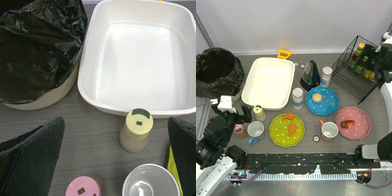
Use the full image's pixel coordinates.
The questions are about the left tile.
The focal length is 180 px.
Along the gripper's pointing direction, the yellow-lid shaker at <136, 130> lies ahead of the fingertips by 63 millimeters.
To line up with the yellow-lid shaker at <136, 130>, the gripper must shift right.
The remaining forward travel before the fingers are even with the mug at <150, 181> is 9 millimeters.
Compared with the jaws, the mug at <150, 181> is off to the right.
